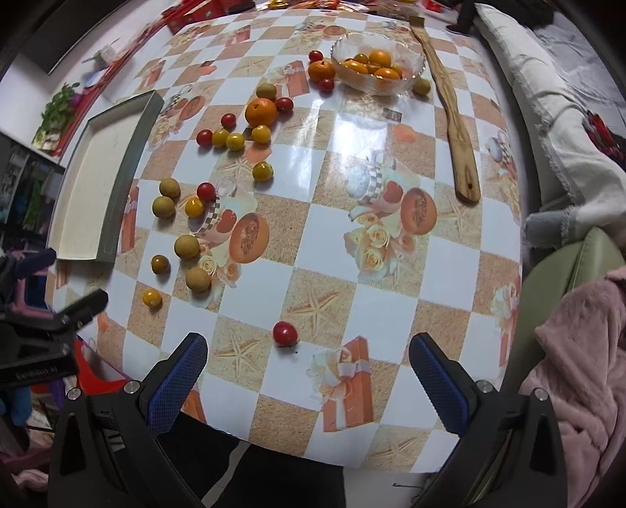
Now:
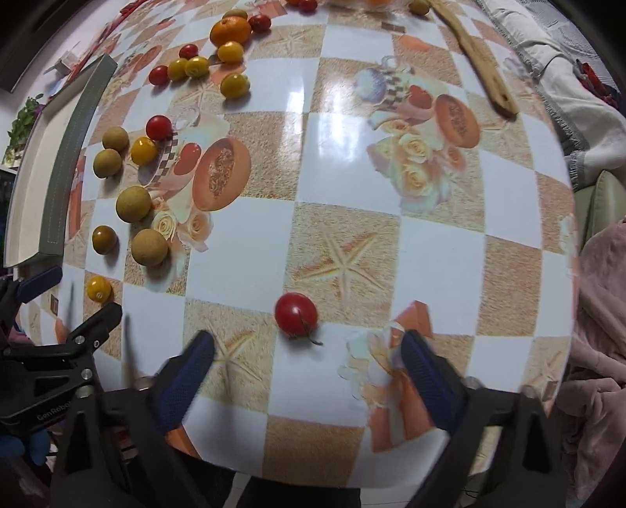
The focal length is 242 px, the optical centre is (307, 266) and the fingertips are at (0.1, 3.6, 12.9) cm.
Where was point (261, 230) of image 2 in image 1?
[271, 281]
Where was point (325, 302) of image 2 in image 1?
[303, 329]
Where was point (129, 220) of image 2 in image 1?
[182, 256]
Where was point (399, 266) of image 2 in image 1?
[350, 314]
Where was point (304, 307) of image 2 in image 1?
[290, 330]
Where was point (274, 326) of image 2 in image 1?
[271, 339]
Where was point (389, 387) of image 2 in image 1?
[337, 387]
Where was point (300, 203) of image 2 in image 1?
[296, 268]
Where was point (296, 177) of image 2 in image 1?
[296, 250]
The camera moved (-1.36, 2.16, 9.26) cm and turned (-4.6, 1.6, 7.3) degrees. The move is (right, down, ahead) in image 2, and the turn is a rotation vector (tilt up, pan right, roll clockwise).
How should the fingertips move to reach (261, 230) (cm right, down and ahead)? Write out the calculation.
Same point in image 1: (271, 281)
Lens distortion: small
Without the rotation = (271, 281) rotated by (4.6, -1.6, -7.3) degrees = (265, 267)
Parallax in y = 267 - 230 = 37 px
Pixels from centre = 267 - 266 = 1 px
Depth = (focal length × move down - pixels from centre × move ahead) / parallax = (242 × 2.16 - 1 × 9.26) / 37 = (522.72 - 9.26) / 37 = 513.46 / 37 = 13.9 cm
Right of the camera = (x - centre x) × depth / focal length = (261 - 307) × 13.9 / 242 = -2.6 cm
Down from the camera = (y - centre y) × depth / focal length = (230 - 266) × 13.9 / 242 = -2.1 cm
Offset = (right, down, depth) - fingertips = (-2.6, -2.1, 13.9) - (0.1, 3.6, 12.9) = (-2.7, -5.7, 1.0) cm
Between the fingers? no
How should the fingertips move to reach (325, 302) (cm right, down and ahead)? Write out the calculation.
Same point in image 1: (303, 329)
Lens distortion: small
Without the rotation = (303, 329) rotated by (4.6, -1.6, -7.3) degrees = (303, 309)
Parallax in x = 303 - 325 = -22 px
Pixels from centre = 303 - 307 = -4 px
Depth = (focal length × move right - pixels from centre × move ahead) / parallax = (242 × (-1.36) - (-4) × 9.26) / (-22) = (-329.12 - (-37.04)) / (-22) = -292.08 / (-22) = 13.3 cm
Right of the camera = (x - centre x) × depth / focal length = (325 - 307) × 13.3 / 242 = 1.0 cm
Down from the camera = (y - centre y) × depth / focal length = (302 - 266) × 13.3 / 242 = 2.0 cm
Offset = (right, down, depth) - fingertips = (1.0, 2.0, 13.3) - (0.1, 3.6, 12.9) = (0.9, -1.6, 0.4) cm
Between the fingers? maybe
